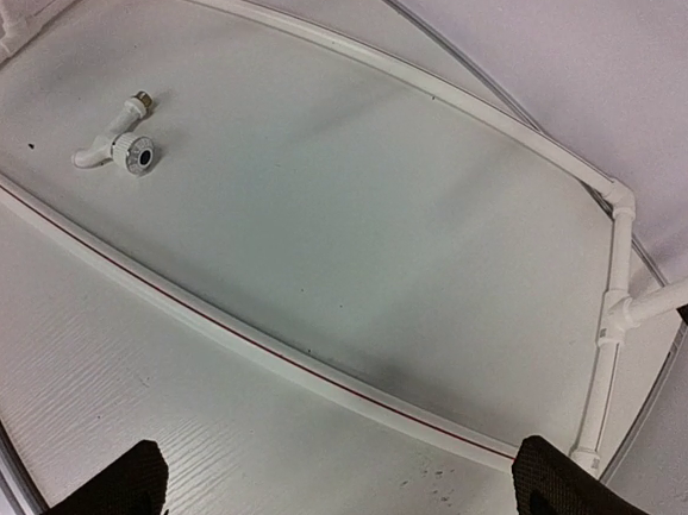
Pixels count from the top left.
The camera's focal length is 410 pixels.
point (58,350) distance from lens (cm): 30.1
point (296,123) z distance from camera (cm): 43.7
point (194,387) z distance from camera (cm): 31.7
point (37,427) distance from the white faucet seen at (118,145) (cm): 28.3
